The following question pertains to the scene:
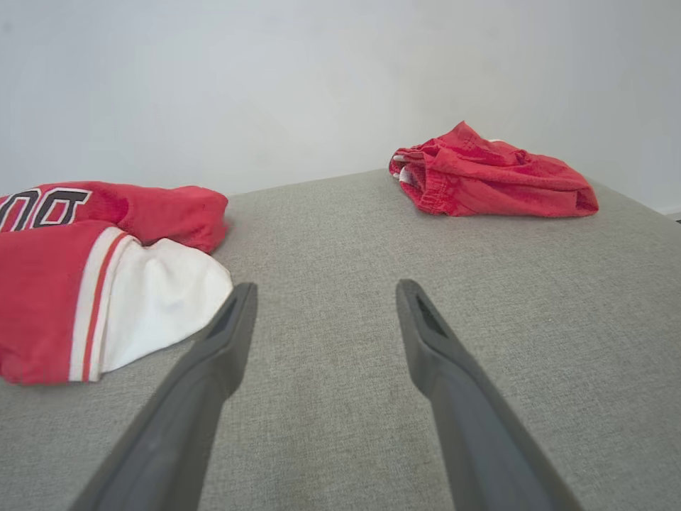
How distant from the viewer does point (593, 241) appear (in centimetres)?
27.1

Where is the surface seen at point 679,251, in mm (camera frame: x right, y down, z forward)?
(256, -3, 255)

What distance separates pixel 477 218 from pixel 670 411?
18.5 cm

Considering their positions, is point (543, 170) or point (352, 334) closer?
point (352, 334)

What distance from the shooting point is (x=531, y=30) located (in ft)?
1.758

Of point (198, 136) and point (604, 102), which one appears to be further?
point (604, 102)

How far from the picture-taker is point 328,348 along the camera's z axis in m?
0.207

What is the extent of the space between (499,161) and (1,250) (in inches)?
14.60

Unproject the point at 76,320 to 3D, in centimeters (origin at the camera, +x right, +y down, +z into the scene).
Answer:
(-15.8, 3.9, 20.4)

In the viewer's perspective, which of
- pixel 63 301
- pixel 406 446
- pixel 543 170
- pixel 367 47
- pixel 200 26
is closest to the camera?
pixel 406 446

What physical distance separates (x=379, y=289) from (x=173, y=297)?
138 mm

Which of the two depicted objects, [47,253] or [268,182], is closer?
[47,253]

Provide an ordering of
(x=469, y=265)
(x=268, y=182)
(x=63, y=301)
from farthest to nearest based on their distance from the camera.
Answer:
(x=268, y=182) > (x=469, y=265) > (x=63, y=301)

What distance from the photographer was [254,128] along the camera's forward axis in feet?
1.802

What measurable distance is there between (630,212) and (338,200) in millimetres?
270

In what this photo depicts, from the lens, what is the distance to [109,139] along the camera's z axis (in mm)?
524

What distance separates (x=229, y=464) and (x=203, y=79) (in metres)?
0.516

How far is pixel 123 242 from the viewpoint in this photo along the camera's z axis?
0.231 meters

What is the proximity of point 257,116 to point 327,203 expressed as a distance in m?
0.267

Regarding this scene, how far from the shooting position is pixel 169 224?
271mm

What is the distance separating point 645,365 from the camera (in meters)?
0.183

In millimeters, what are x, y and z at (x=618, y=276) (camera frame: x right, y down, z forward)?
(190, 14, 236)

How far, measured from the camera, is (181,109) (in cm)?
52.0
